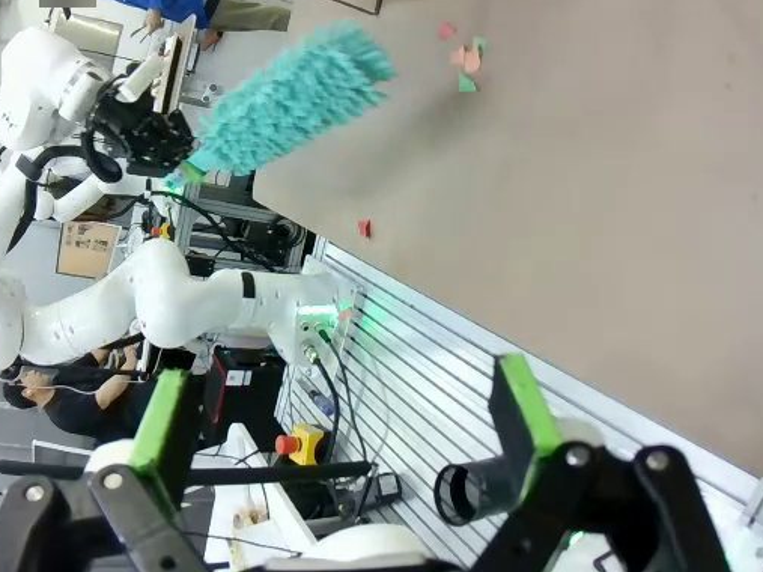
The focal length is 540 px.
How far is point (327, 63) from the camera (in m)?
0.540
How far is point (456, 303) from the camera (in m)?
0.578
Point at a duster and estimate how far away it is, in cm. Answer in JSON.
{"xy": [292, 100], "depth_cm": 57.9}
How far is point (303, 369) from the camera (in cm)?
112.0
